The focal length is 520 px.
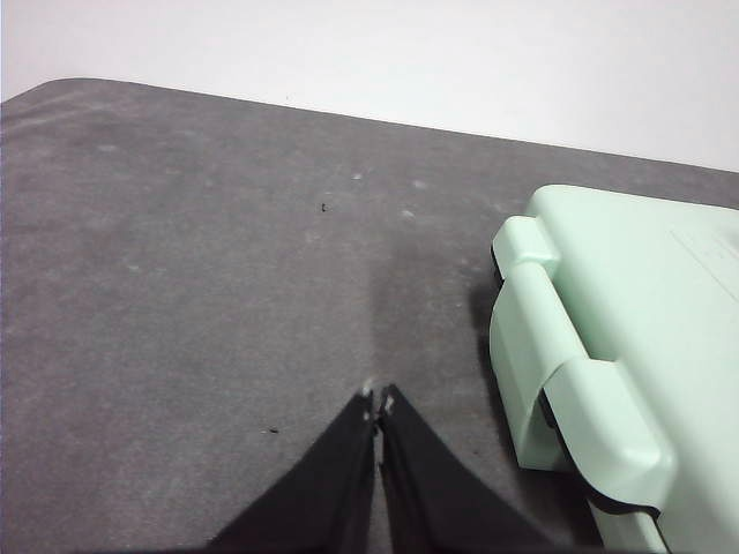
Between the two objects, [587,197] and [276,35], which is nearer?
[587,197]

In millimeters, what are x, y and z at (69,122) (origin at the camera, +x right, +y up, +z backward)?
(-302, 151, -516)

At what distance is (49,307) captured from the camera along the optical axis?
0.30m

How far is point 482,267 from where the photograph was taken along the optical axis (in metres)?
0.41

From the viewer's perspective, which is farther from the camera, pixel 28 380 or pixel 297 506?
pixel 28 380

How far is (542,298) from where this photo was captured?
25.1 centimetres

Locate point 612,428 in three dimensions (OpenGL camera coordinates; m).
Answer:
(0.079, -0.051, -0.178)

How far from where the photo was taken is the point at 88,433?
9.23 inches

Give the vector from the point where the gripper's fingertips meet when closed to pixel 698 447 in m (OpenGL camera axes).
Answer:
(0.100, -0.024, -0.044)

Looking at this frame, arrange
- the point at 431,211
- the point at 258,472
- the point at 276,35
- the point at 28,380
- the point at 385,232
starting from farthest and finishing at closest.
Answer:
1. the point at 276,35
2. the point at 431,211
3. the point at 385,232
4. the point at 28,380
5. the point at 258,472

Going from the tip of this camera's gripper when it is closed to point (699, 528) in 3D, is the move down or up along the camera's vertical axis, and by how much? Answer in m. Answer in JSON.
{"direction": "down", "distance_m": 0.046}

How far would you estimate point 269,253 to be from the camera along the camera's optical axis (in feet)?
1.24

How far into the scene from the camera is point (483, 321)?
1.151 ft

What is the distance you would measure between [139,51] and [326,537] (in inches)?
27.00

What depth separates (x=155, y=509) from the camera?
21.1 cm

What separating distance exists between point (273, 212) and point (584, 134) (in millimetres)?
472

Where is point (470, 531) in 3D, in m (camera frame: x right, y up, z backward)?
(0.012, -0.033, -0.068)

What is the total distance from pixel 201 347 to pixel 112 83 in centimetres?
50.2

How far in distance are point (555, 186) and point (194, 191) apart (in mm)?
286

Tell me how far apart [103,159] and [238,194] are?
126mm

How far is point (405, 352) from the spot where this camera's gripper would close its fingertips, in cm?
19.0

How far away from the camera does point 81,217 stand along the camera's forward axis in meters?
0.38

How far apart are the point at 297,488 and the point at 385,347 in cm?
23.5

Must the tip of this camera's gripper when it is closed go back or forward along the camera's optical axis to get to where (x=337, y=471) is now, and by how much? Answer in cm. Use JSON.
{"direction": "back", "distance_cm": 4.0}

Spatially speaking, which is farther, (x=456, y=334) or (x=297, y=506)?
(x=456, y=334)

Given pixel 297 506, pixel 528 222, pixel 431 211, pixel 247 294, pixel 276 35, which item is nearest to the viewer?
pixel 297 506

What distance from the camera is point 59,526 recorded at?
199 millimetres
